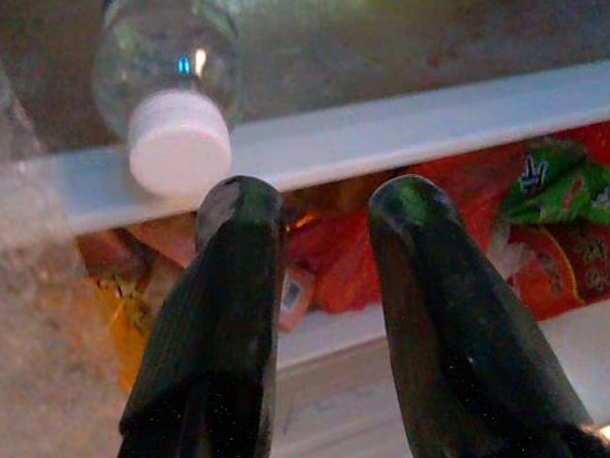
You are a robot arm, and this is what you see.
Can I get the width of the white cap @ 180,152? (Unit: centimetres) 3.4
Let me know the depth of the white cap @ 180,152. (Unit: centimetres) 16.0
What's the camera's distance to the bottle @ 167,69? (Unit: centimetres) 17.5
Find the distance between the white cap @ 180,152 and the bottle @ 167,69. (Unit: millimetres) 36
